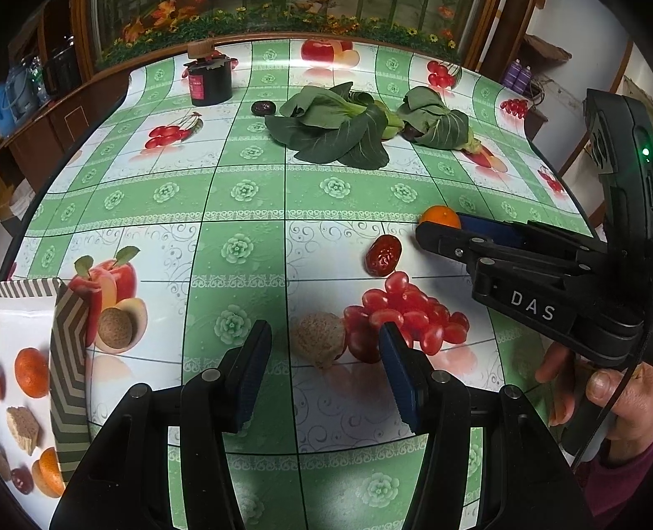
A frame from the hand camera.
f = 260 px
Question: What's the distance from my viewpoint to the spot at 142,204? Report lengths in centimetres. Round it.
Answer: 16

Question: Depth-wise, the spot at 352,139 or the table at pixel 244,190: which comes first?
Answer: table at pixel 244,190

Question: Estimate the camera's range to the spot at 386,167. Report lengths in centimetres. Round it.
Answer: 22

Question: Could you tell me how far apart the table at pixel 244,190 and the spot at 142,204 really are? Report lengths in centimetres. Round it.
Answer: 9

